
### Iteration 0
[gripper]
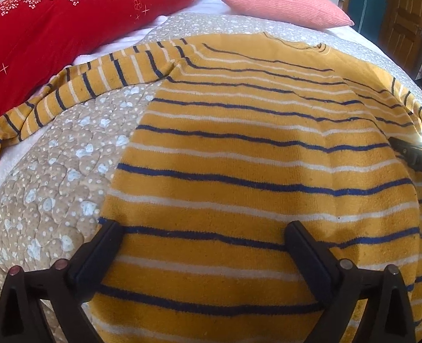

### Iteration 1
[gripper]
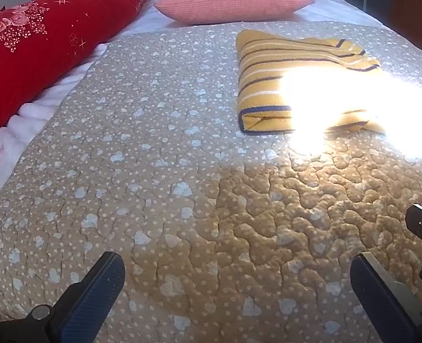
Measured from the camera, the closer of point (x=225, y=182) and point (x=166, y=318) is point (x=166, y=318).
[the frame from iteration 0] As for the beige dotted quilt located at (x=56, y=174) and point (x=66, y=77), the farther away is point (x=66, y=77).
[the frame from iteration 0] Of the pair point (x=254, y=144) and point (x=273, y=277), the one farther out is point (x=254, y=144).
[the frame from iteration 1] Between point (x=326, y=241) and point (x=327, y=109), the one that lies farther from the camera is point (x=327, y=109).
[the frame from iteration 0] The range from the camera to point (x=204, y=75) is 8.3 in.
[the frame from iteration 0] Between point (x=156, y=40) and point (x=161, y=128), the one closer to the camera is point (x=161, y=128).
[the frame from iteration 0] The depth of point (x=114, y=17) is 11.3 in.
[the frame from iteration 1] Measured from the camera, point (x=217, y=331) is 6.7 in away.
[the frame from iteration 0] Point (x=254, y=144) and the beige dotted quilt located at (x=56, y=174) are 6.6 in apart.
